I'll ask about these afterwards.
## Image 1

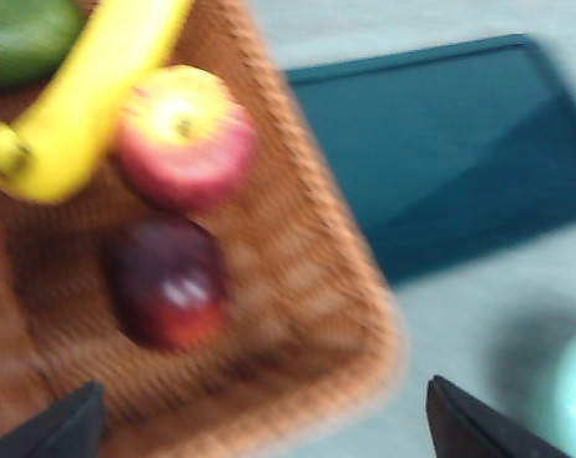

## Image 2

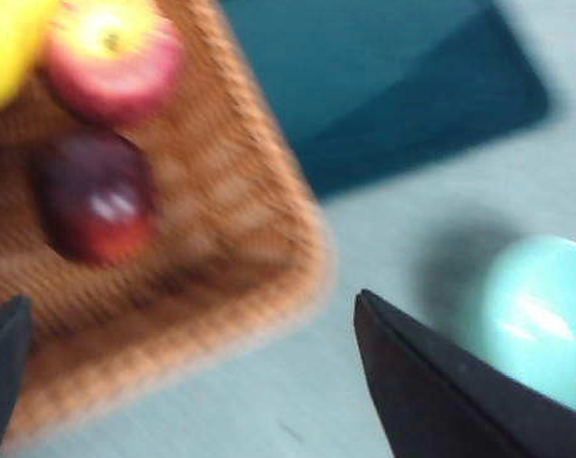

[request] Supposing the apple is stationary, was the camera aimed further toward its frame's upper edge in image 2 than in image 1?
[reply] No.
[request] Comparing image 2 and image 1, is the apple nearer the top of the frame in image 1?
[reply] No.
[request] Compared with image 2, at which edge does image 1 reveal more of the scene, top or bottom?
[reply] Top.
